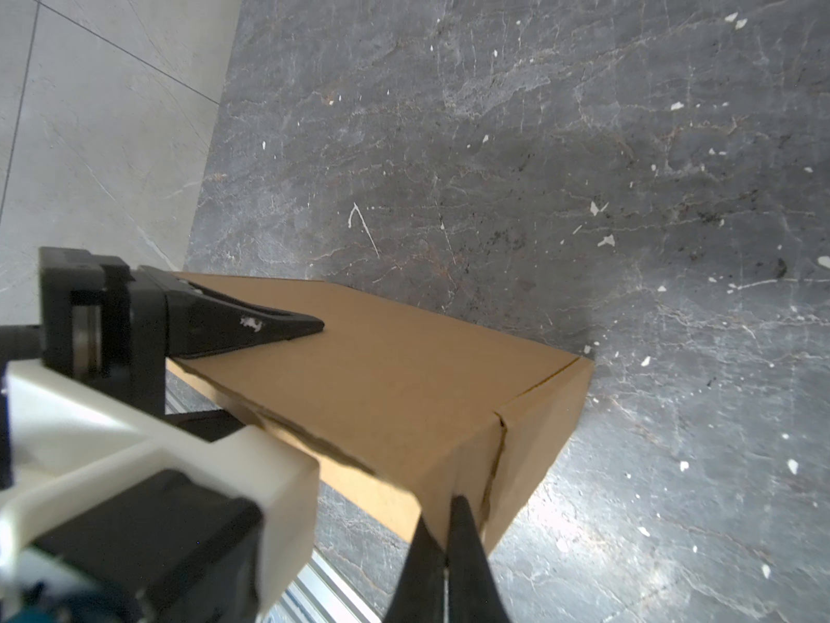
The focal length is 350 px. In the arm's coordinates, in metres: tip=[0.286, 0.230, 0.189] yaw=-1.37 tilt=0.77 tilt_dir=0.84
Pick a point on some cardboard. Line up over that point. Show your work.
Cardboard: pixel (430, 407)
Going straight down, the gripper lands at: (481, 484)
Gap right in the picture ≈ -0.012 m
Gap up in the picture ≈ 0.024 m
Picture right, in the arm's axes = (cos(yaw), sin(yaw)) = (cos(-1.37), sin(-1.37)) = (0.199, -0.980)
Picture up, in the arm's axes = (-sin(yaw), cos(yaw)) = (0.980, 0.199)
Move = gap right · picture right + gap up · picture up = -0.012 · (0.199, -0.980) + 0.024 · (0.980, 0.199) = (0.021, 0.017) m
Target = tip + move = (0.286, 0.230) + (0.021, 0.017) = (0.307, 0.247) m
Distance to move = √(0.021² + 0.017²) = 0.027 m
Already lined up (within 0.02 m)? 0.027 ≥ 0.02, so no
